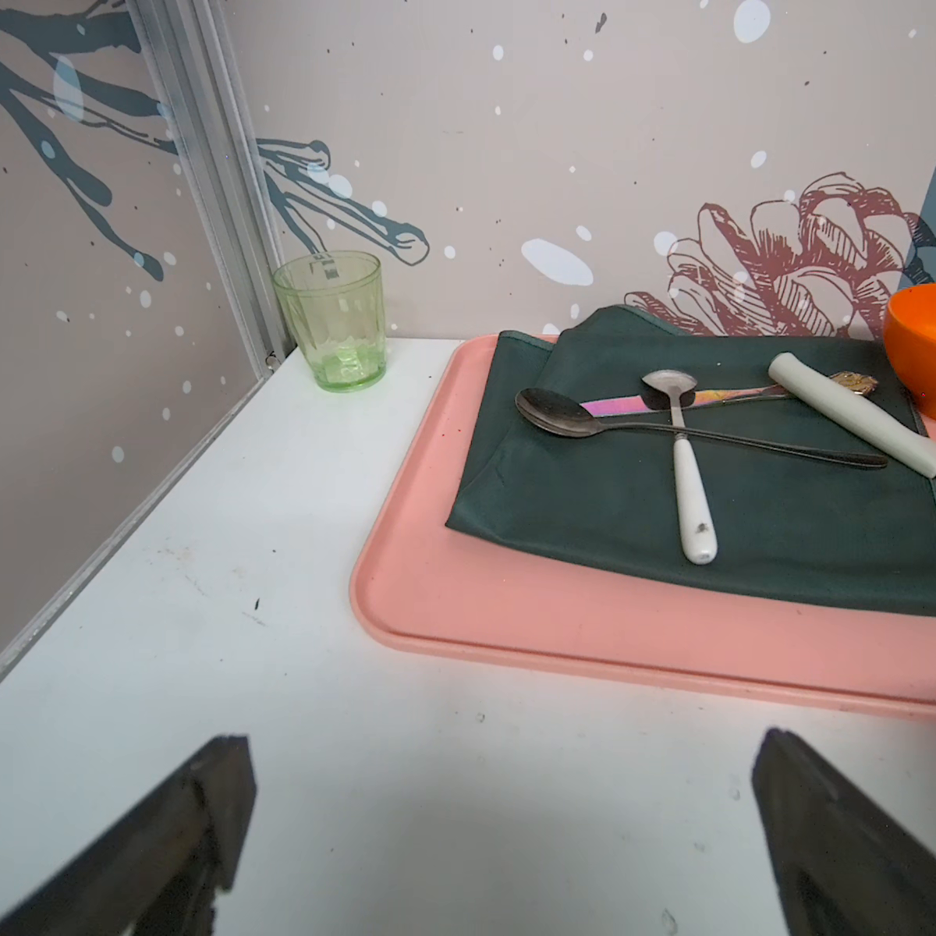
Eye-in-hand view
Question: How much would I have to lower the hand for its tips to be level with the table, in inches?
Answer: 4.0in

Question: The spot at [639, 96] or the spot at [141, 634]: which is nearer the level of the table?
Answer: The spot at [141, 634]

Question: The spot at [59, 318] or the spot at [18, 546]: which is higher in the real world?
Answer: The spot at [59, 318]

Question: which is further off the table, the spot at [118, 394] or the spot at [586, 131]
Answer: The spot at [586, 131]

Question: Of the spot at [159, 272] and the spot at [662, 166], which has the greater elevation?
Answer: The spot at [662, 166]

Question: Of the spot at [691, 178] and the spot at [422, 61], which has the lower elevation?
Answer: The spot at [691, 178]

